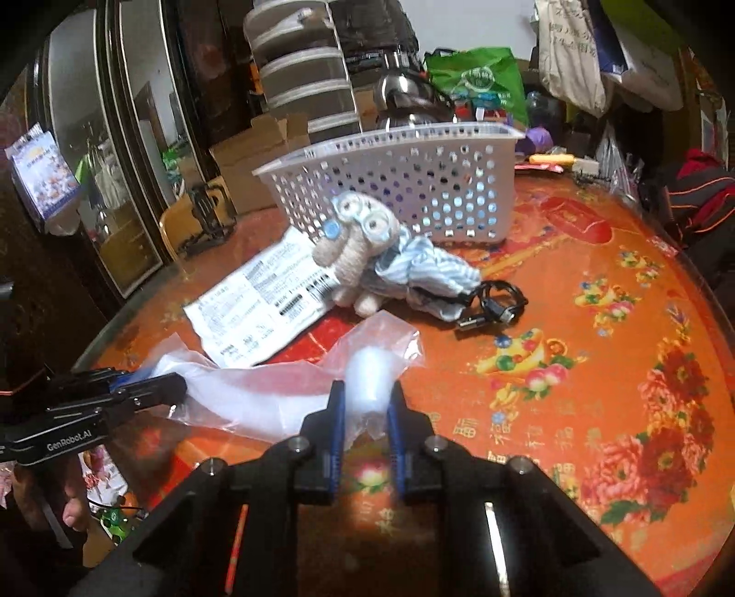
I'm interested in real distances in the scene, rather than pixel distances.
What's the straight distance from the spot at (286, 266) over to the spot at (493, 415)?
22 centimeters
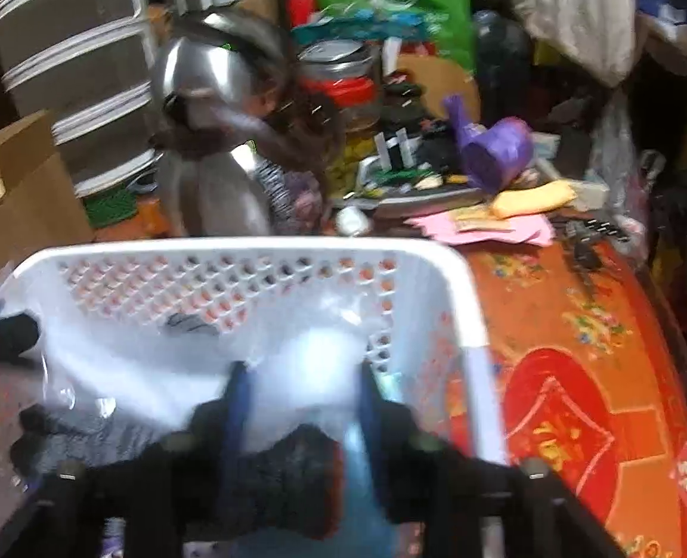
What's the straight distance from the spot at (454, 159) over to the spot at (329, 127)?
24 centimeters
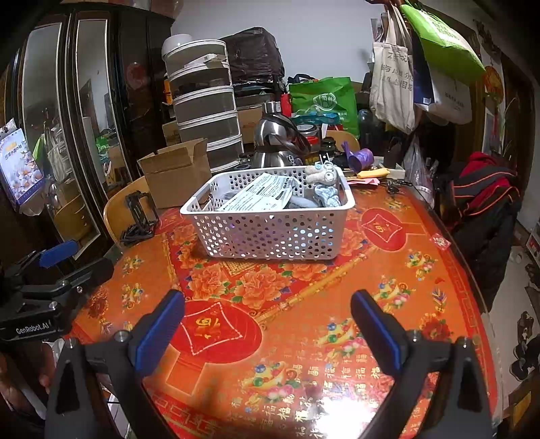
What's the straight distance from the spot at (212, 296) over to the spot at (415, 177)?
89 centimeters
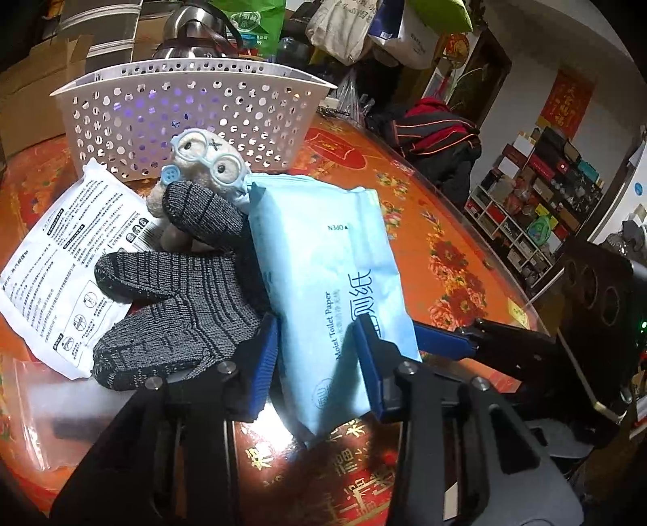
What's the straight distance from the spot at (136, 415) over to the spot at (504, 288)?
40 centimeters
